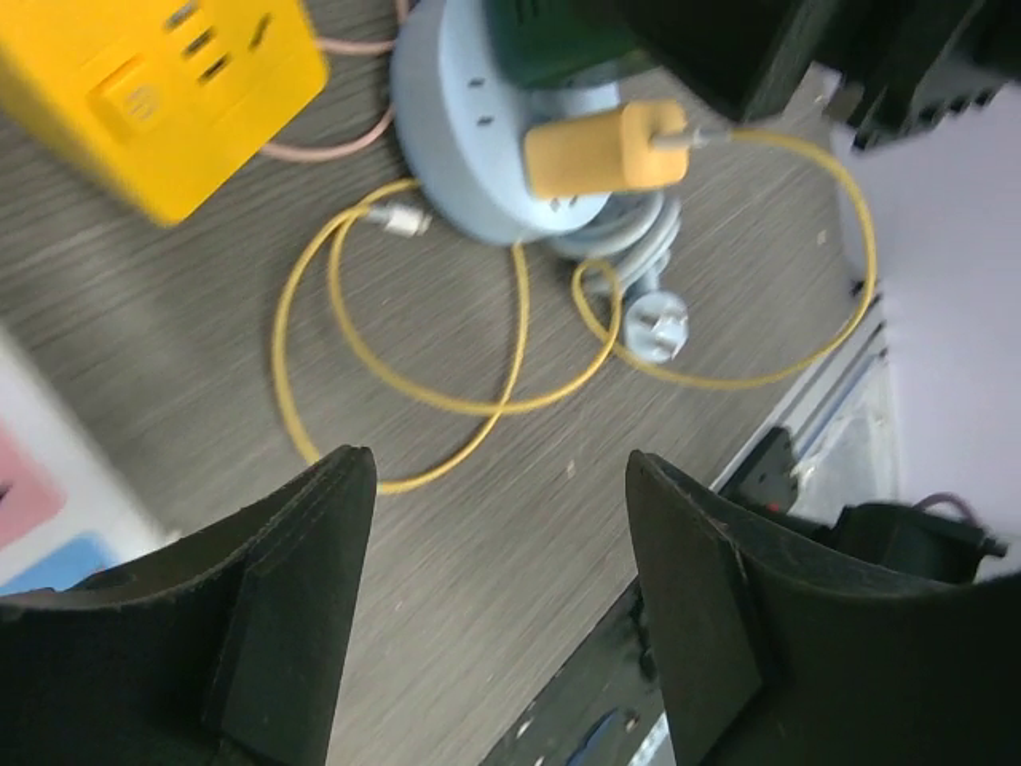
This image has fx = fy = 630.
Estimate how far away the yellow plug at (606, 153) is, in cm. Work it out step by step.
Real size ≈ 2.5 cm
Endpoints: (602, 112), (610, 191)
Apparent size = √((610 − 602)² + (191 − 112)²) = 79 px
Depth = focal length × real size / apparent size = 630 × 2.5 / 79 = 19.9 cm
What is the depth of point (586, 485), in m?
0.334
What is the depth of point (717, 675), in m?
0.087
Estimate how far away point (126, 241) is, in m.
0.182
